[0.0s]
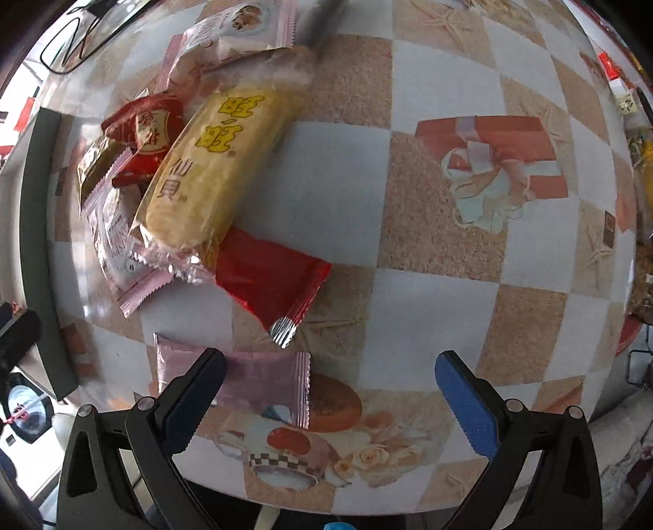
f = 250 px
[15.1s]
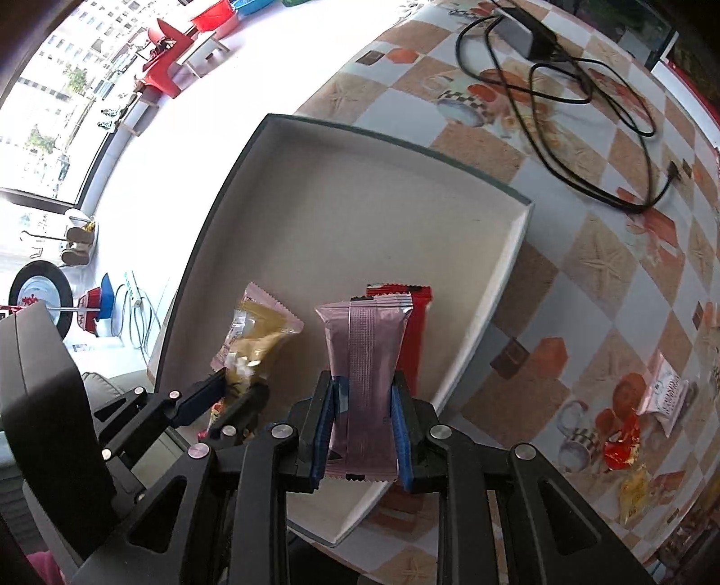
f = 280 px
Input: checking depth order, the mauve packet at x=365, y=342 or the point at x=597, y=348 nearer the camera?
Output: In the depth comparison of the mauve packet at x=365, y=342 and the point at x=597, y=348, the closer one is the mauve packet at x=365, y=342.
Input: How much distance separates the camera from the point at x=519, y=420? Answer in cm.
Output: From where the picture was taken, the point at x=519, y=420 is about 19.1 cm away.
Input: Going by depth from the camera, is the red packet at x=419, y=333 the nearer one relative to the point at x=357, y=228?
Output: yes
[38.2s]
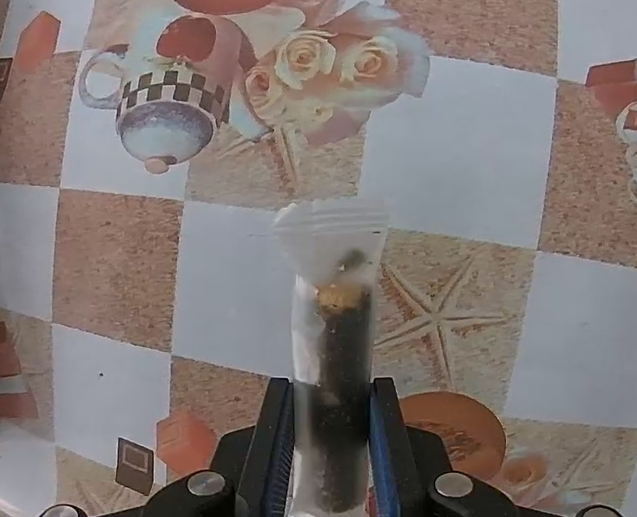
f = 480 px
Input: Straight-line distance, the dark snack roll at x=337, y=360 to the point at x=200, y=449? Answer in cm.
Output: Straight-line distance, the dark snack roll at x=337, y=360 to the point at x=200, y=449: 15.0 cm.
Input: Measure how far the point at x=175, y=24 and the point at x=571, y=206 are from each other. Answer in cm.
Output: Between the point at x=175, y=24 and the point at x=571, y=206, the distance is 20.8 cm.
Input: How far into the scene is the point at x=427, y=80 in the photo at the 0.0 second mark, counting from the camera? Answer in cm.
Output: Measured from the camera, the point at x=427, y=80 in the photo at the 0.0 second mark is 8.7 cm away.
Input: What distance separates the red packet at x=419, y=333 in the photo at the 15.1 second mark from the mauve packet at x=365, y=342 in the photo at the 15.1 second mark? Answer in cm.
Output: The direct distance between the red packet at x=419, y=333 in the photo at the 15.1 second mark and the mauve packet at x=365, y=342 in the photo at the 15.1 second mark works out to 7.6 cm.
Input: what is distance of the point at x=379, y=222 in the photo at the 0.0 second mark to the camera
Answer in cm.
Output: The point at x=379, y=222 in the photo at the 0.0 second mark sits 10.4 cm from the camera.
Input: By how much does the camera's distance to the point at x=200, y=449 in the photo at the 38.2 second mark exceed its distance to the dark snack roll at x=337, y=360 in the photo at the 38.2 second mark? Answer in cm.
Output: The point at x=200, y=449 in the photo at the 38.2 second mark is more remote from the camera than the dark snack roll at x=337, y=360 in the photo at the 38.2 second mark by 11.2 cm.
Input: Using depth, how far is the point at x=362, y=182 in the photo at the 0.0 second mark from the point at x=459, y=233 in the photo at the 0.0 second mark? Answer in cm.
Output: Going straight from the point at x=362, y=182 in the photo at the 0.0 second mark to the point at x=459, y=233 in the photo at the 0.0 second mark covers 5.0 cm.
